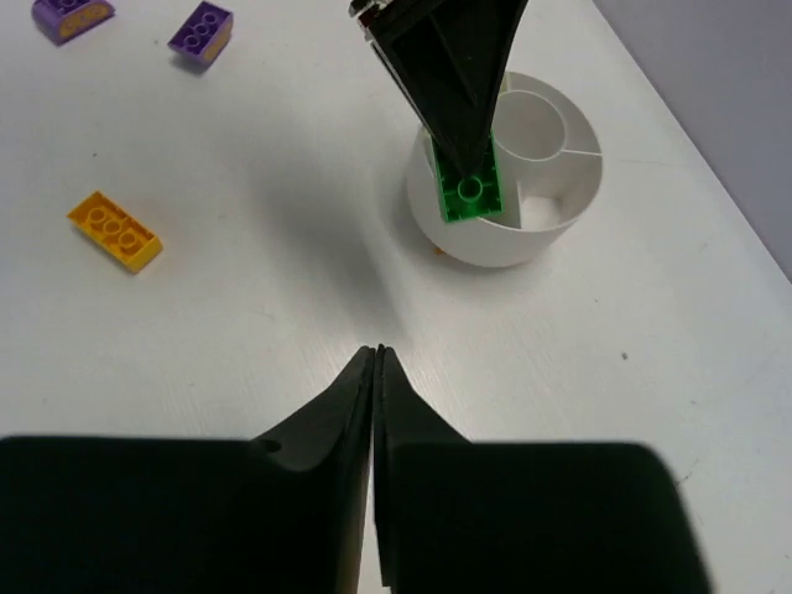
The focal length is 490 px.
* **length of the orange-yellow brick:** 0.068 m
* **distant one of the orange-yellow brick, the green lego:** the orange-yellow brick
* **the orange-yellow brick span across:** 0.031 m
